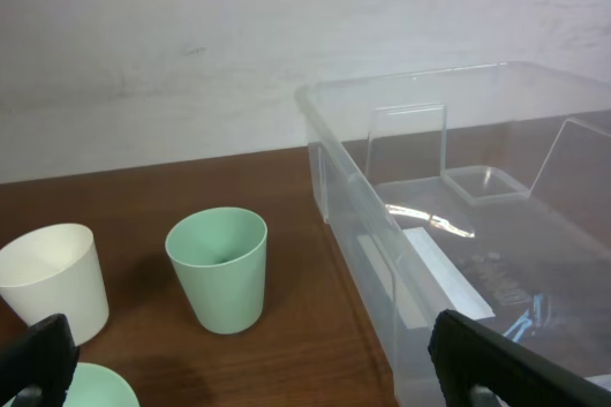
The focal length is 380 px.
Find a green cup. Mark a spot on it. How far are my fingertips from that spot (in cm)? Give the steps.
Where the fingertips would meet: pixel (253, 333), depth ≈ 9.5 cm
Green cup: pixel (216, 240), depth ≈ 33.0 cm
Forward = object depth − fingertip depth = 33.0 − 9.5 = 23.5 cm
Right of the fingertips ≈ -3.5 cm
Down from the fingertips ≈ 0.1 cm
Straight-line distance = √(forward² + right² + down²) = √(23.5² + (-3.5)² + 0.1²) = 23.8 cm
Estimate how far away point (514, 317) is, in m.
0.292
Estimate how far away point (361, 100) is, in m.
0.450
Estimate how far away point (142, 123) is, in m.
0.600
